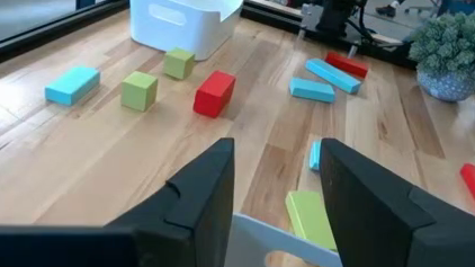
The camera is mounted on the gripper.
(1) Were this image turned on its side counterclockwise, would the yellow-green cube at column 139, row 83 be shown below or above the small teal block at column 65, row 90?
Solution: Above
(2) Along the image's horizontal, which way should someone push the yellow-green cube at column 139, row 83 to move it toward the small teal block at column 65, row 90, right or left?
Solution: Left
